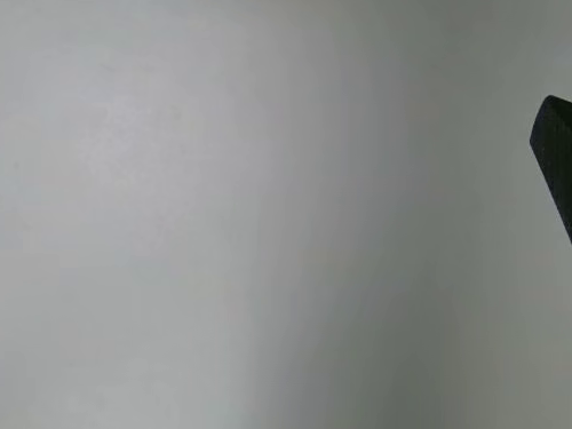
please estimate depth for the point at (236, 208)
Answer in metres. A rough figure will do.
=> 0.30
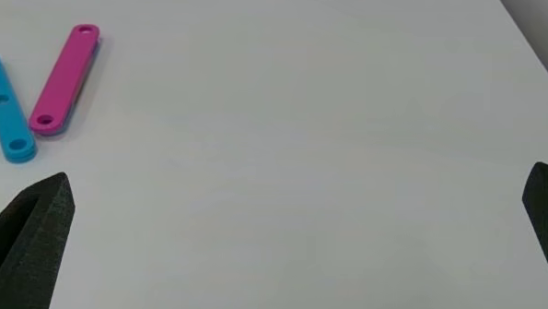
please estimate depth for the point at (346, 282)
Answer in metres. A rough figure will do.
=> 0.29
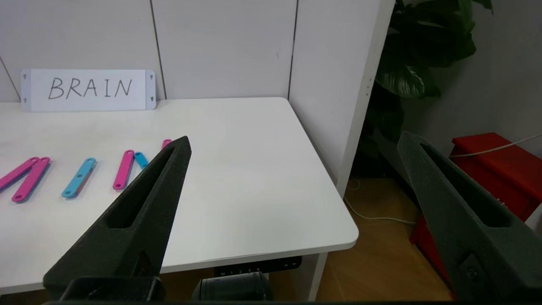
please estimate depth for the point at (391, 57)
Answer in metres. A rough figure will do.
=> 0.86
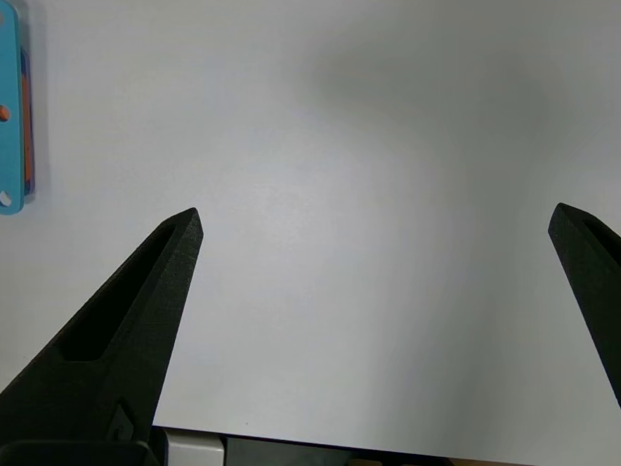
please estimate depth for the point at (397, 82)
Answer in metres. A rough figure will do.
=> 0.26
